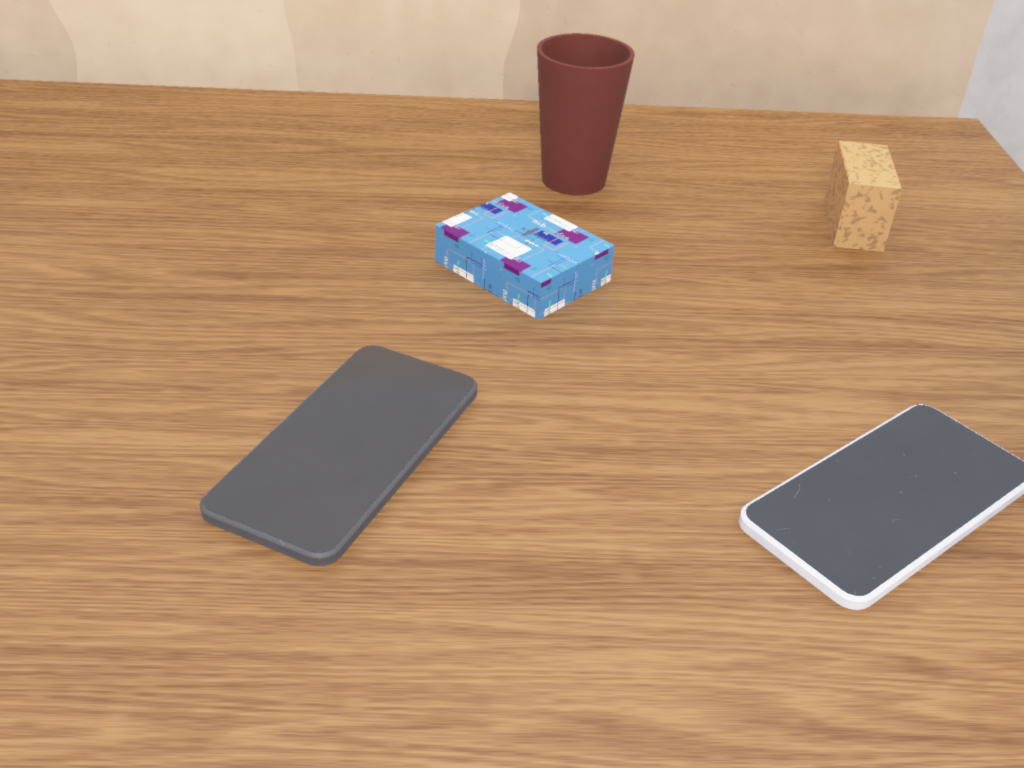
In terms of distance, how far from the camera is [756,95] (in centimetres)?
99.6

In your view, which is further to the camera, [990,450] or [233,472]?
[990,450]

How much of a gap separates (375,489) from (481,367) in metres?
0.123

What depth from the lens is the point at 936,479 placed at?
1.816 ft

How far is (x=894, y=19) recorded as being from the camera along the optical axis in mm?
957

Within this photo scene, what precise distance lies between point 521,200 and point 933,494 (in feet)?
1.058

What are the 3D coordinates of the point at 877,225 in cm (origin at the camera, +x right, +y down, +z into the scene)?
(24.4, -10.6, 74.0)

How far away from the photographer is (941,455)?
1.866ft

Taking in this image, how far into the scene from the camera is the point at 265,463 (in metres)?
0.537

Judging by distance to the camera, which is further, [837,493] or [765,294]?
[765,294]

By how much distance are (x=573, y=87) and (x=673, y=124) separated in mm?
189

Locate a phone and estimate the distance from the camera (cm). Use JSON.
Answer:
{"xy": [884, 504], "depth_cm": 53.7}

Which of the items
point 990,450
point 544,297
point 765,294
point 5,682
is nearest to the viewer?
point 5,682

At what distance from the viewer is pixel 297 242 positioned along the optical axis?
2.372 feet

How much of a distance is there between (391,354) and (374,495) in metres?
0.114

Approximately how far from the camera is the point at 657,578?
0.501 m

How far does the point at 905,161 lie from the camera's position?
34.27 inches

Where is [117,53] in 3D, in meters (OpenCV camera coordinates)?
(-0.342, -0.286, 0.961)
